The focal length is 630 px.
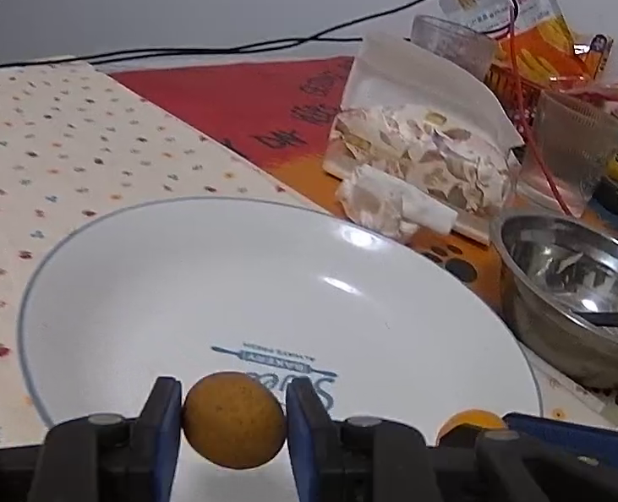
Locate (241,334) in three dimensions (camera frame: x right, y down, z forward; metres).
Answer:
(-0.030, 0.037, 0.279)

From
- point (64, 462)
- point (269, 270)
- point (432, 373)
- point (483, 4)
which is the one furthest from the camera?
point (483, 4)

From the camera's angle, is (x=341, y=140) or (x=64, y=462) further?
(x=341, y=140)

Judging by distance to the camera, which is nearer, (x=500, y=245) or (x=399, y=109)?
(x=500, y=245)

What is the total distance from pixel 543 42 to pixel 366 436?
0.699m

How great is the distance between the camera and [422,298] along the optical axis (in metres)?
0.301

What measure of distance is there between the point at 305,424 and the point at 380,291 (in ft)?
0.622

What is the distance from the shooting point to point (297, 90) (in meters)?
0.658

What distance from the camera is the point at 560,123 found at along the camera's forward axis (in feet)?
1.665

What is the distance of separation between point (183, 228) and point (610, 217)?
0.460 meters

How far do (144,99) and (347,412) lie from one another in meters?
0.362

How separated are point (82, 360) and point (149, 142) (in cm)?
25.8

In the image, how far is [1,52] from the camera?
1.570 m

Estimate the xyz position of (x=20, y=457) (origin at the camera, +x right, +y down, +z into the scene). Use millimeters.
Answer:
(-47, 35, 93)

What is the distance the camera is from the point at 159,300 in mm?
273

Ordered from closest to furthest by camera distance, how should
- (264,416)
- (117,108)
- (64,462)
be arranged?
(64,462)
(264,416)
(117,108)

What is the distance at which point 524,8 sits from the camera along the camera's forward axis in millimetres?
690

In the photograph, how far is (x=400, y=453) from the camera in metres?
0.097

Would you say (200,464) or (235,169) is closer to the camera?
(200,464)

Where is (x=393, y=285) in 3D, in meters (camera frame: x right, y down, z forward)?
(0.042, 0.017, 0.308)

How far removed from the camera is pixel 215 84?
608 mm

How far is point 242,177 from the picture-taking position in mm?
422

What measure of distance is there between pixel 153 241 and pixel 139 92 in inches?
12.20
